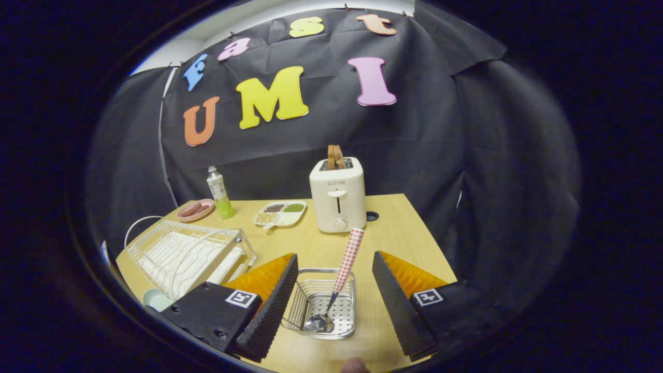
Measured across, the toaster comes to 114mm.
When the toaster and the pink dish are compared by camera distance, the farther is the pink dish.
